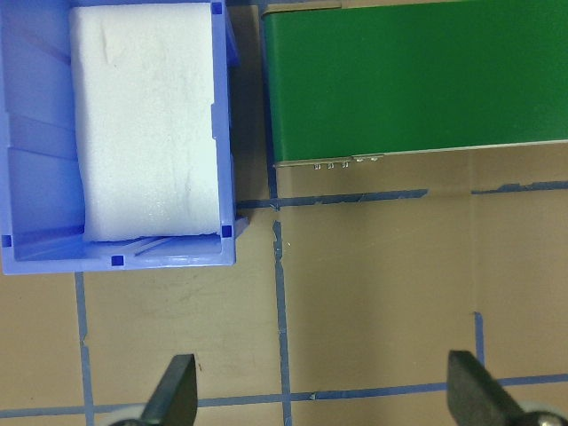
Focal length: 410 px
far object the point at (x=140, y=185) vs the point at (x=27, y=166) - The point at (x=140, y=185).
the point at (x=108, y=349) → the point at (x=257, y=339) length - 181mm.
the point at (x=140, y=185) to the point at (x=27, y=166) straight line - 111mm.
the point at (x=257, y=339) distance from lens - 500mm.
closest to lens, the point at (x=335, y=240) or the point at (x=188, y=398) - The point at (x=188, y=398).
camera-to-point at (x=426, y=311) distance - 501mm.
